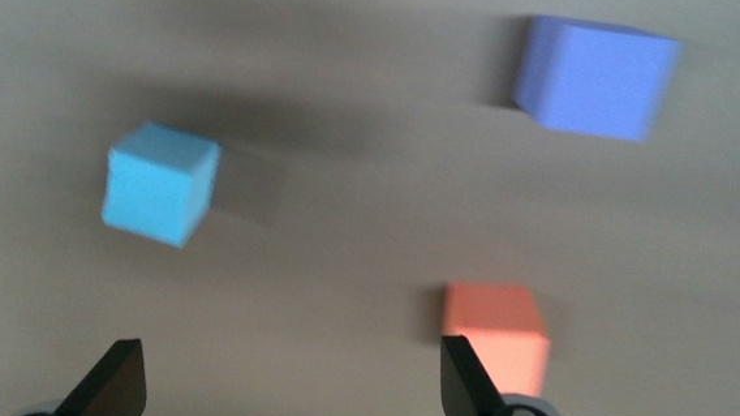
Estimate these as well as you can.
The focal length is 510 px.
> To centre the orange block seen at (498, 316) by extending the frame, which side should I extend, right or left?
Right.
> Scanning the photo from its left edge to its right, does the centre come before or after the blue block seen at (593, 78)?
Before.
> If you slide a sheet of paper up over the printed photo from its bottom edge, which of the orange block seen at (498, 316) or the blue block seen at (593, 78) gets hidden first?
The orange block.
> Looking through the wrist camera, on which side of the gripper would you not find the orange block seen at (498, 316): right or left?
Left.
